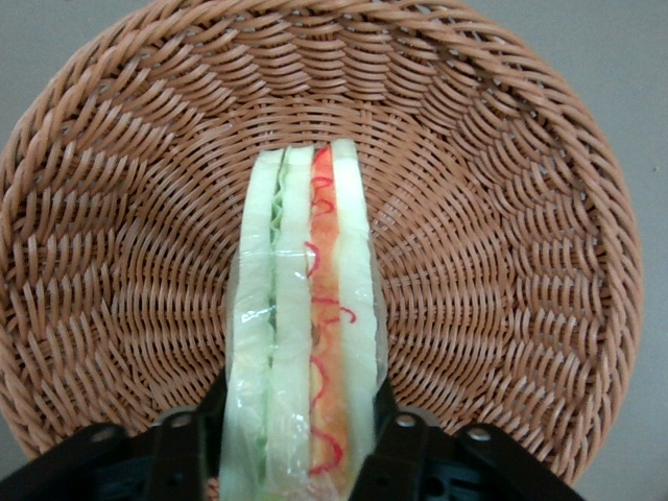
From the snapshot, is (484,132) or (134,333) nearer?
(484,132)

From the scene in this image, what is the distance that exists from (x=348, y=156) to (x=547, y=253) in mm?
110

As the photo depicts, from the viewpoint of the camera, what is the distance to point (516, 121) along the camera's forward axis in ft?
0.565

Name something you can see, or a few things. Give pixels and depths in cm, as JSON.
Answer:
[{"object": "sandwich", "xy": [305, 334], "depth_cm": 13.7}]

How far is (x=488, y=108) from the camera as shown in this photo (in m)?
0.176

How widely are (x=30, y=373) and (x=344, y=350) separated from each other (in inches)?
6.16

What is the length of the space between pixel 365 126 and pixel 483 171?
0.064m

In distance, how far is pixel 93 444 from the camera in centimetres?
10.3

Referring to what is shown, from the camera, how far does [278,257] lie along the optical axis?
0.485 ft

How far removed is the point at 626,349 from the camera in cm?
17.9

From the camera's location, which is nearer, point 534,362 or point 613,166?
point 613,166

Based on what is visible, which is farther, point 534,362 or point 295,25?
point 534,362

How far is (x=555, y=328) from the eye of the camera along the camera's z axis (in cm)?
20.0

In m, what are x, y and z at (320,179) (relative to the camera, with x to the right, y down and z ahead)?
(-0.006, -0.031, 0.165)

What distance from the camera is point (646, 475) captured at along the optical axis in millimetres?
259

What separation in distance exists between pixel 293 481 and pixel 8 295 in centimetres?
15.3

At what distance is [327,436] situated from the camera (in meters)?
0.125

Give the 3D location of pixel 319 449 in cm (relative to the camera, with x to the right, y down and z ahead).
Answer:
(-0.5, 5.9, 12.4)
